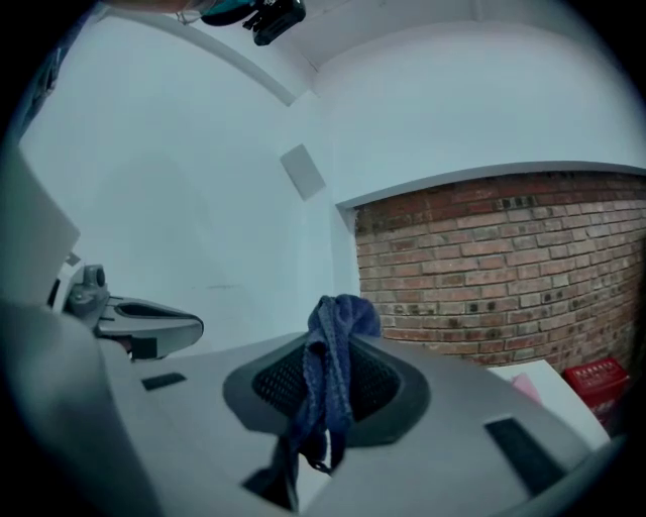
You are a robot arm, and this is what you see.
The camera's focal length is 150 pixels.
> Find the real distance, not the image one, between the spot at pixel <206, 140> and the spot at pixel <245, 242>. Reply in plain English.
In the real scene, the spot at pixel <206, 140> and the spot at pixel <245, 242> are separated by 39.3 cm, point to point.
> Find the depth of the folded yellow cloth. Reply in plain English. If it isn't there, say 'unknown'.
unknown
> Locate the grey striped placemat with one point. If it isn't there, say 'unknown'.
unknown
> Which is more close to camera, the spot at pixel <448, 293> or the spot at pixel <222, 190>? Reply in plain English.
Between the spot at pixel <448, 293> and the spot at pixel <222, 190>, the lens is nearest to the spot at pixel <222, 190>.
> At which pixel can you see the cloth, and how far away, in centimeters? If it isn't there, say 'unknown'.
<328, 384>, 8.1 cm
